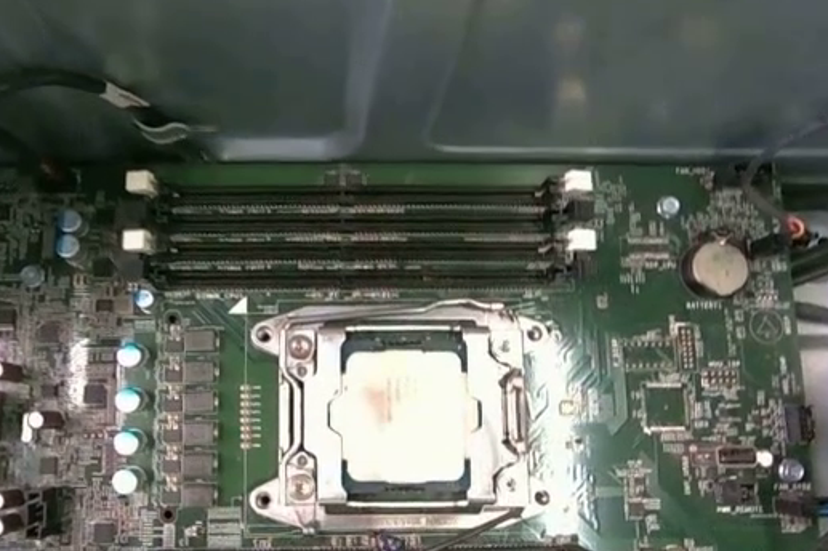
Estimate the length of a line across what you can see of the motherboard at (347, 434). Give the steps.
Actual span ≈ 27.9 cm
Edges: (5, 435), (811, 434)
Apparent span = √((811 − 5)² + (435 − 434)²) = 806 px
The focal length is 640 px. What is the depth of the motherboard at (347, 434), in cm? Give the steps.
Distance from the camera = focal length × actual span / apparent span = 640 × 27.9 / 806 = 22.2 cm
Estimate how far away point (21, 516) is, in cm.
20.5
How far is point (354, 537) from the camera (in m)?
0.213
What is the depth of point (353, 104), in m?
0.198
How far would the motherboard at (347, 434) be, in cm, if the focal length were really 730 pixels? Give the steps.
Distance from the camera = focal length × actual span / apparent span = 730 × 27.9 / 806 = 25.3 cm
